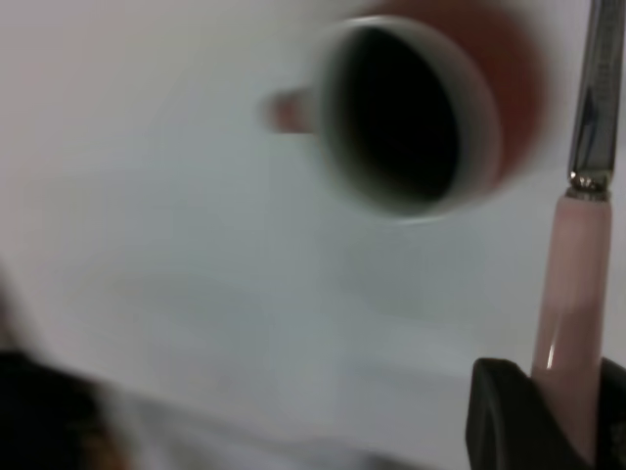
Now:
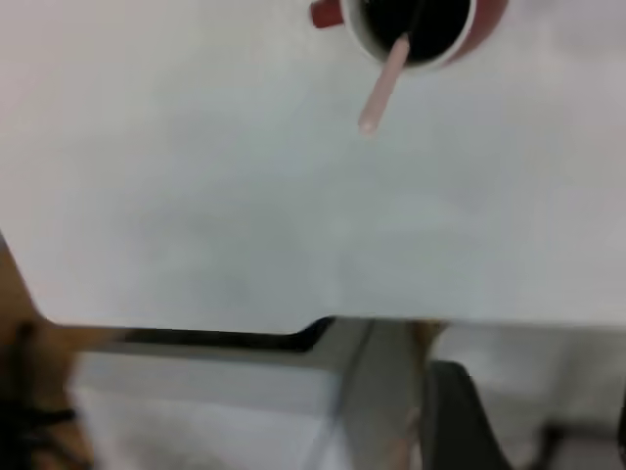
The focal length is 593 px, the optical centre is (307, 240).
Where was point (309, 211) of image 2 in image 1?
[292, 319]
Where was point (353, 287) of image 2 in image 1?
[335, 418]
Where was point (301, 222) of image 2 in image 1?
[282, 329]
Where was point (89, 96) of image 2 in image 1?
[70, 139]
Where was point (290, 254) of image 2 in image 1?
[268, 360]
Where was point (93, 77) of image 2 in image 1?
[75, 119]
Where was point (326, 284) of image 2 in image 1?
[304, 405]
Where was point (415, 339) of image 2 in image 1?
hidden
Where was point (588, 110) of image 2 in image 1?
out of view
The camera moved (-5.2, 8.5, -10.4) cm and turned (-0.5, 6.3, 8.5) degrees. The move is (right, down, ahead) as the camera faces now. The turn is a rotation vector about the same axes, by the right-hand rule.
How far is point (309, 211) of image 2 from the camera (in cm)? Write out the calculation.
Match in image 1: (292, 319)
Lens distortion: small
Without the rotation = (292, 319) rotated by (0.5, -6.3, -8.5) degrees = (238, 321)
Shift in y = 321 - 211 = 110 px
Pixels from centre = 321 - 240 = 81 px
Depth = (focal length × move down - pixels from centre × move ahead) / shift = (593 × 8.5 - 81 × (-10.4)) / 110 = (5040.5 - (-842.4)) / 110 = 5882.9 / 110 = 53.5 cm
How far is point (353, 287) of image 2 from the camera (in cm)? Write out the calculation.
Match in image 1: (335, 418)
Lens distortion: small
Without the rotation = (335, 418) rotated by (0.5, -6.3, -8.5) degrees = (296, 411)
Shift in y = 411 - 287 = 124 px
Pixels from centre = 411 - 240 = 171 px
Depth = (focal length × move down - pixels from centre × move ahead) / shift = (593 × 8.5 - 171 × (-10.4)) / 124 = (5040.5 - (-1778.4)) / 124 = 6818.9 / 124 = 55.0 cm
